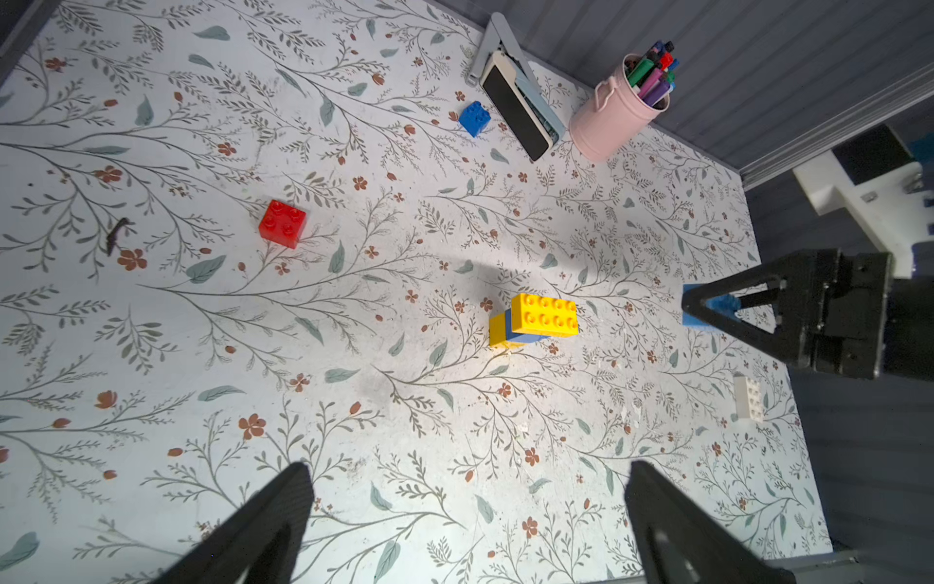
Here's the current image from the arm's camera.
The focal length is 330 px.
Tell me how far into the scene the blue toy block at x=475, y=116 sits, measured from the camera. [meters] About 0.449 m
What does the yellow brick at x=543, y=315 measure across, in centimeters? About 3.3 cm
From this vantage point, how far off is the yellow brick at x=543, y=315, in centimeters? About 30.5 cm
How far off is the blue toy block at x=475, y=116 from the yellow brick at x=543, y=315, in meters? About 0.292 m
